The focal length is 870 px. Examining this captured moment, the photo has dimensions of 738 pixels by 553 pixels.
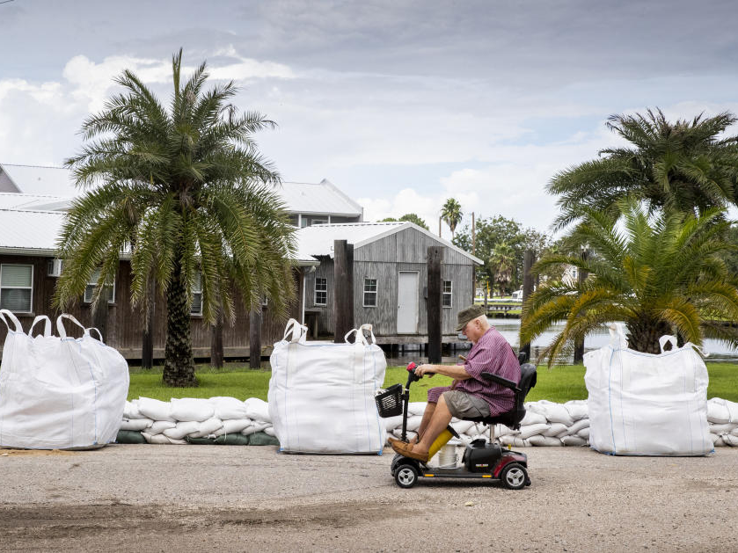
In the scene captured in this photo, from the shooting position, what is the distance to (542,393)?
13936 mm

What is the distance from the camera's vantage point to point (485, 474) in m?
7.19

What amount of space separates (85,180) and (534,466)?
9147 millimetres

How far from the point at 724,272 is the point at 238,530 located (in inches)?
414

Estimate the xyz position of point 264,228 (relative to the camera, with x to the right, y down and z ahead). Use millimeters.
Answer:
(-1793, -828, 14970)

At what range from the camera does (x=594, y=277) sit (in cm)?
1432

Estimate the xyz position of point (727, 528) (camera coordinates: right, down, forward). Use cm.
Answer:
(244, 172, 595)

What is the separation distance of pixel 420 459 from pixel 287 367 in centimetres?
213

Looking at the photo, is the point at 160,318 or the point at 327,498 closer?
the point at 327,498

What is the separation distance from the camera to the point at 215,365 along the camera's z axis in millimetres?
20002

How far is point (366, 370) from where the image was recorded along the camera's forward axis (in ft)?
28.9

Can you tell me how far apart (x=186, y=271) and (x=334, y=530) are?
894cm

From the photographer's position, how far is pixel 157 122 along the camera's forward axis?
14775 mm

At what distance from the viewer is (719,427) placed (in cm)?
972

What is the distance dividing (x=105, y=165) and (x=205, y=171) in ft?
5.41

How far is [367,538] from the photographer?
561cm

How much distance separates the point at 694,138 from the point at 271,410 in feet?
45.6

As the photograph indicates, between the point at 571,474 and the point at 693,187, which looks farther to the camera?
the point at 693,187

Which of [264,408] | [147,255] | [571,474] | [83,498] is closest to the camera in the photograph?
[83,498]

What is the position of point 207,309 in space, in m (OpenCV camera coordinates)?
(-2.65, 0.55, 14.28)

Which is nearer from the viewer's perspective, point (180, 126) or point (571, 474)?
point (571, 474)

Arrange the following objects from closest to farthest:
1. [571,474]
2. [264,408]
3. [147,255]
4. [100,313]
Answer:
[571,474] < [264,408] < [147,255] < [100,313]

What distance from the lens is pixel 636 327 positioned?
1408 centimetres
